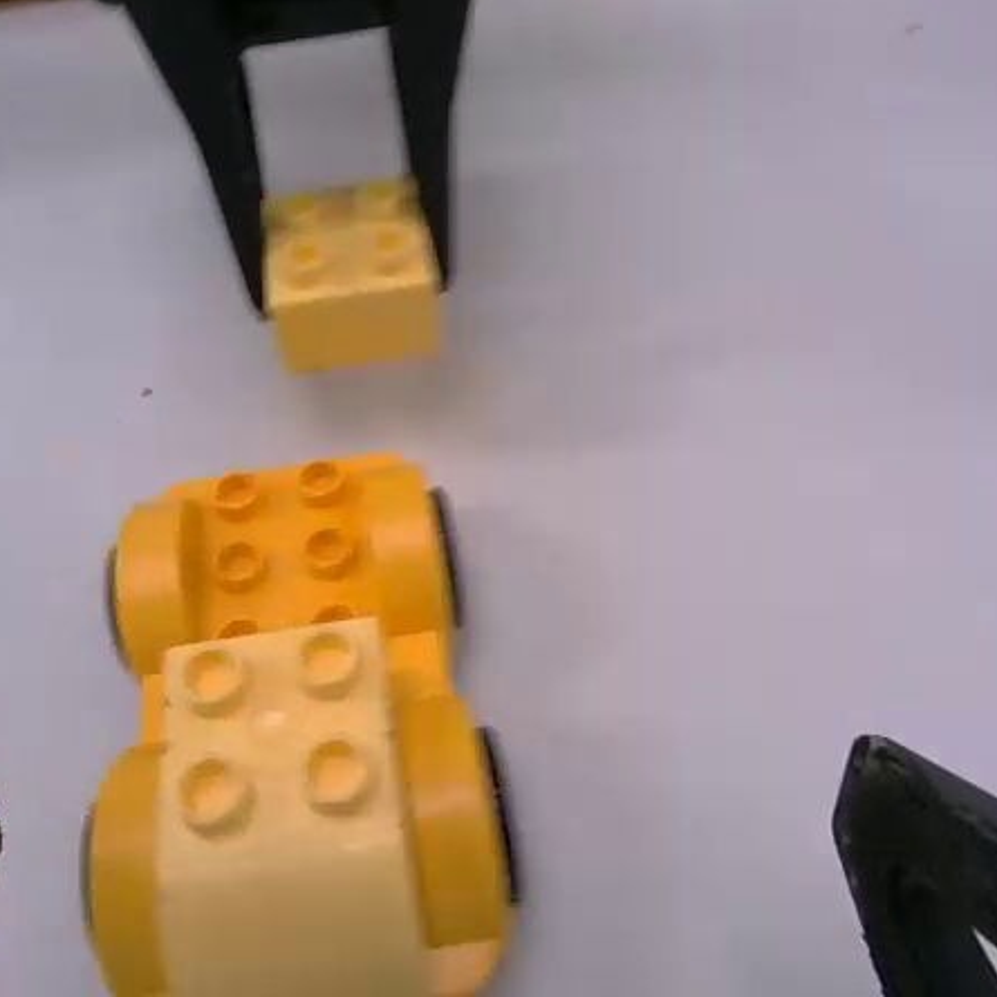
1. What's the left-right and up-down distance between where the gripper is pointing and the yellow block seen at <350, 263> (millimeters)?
left by 12 mm, up by 33 mm
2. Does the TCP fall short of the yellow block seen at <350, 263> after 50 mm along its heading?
yes
